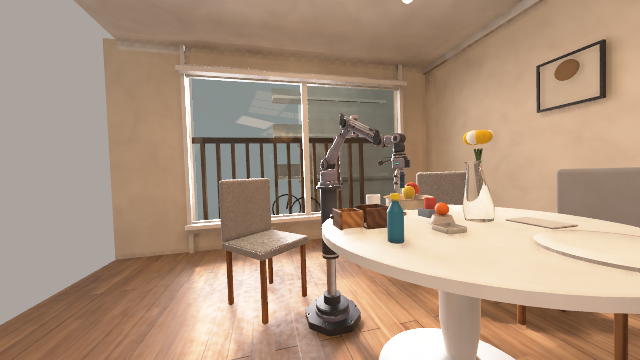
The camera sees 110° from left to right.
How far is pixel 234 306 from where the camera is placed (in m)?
1.73

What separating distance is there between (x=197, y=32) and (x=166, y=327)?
3.00m

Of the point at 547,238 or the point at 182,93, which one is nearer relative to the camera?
the point at 547,238

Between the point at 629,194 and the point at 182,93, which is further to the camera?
the point at 182,93

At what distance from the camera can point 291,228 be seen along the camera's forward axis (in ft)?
11.06

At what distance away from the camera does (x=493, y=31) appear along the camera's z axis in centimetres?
271.5

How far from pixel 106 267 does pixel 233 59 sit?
2.97 metres

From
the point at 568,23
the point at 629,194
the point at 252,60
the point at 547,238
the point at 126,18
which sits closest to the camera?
the point at 547,238

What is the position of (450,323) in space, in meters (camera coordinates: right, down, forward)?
(0.556, 0.612, 0.975)

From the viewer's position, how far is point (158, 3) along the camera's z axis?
2.24 metres

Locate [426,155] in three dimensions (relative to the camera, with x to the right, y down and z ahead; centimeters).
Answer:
(181.9, -41.8, 390.7)

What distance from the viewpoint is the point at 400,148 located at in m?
1.04

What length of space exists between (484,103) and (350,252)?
3153mm

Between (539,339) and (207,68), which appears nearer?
(539,339)

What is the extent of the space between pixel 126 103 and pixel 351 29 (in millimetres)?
2916

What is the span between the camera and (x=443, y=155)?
3548 millimetres

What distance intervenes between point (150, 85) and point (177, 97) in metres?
0.33

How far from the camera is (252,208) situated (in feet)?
6.29

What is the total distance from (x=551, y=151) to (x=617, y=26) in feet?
3.35

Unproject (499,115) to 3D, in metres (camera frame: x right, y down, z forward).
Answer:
(2.111, -0.759, 2.691)

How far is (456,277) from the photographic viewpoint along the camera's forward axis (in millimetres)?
503

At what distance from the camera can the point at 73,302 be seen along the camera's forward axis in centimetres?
186.9

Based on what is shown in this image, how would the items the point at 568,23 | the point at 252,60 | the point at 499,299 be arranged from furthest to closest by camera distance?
the point at 252,60
the point at 568,23
the point at 499,299
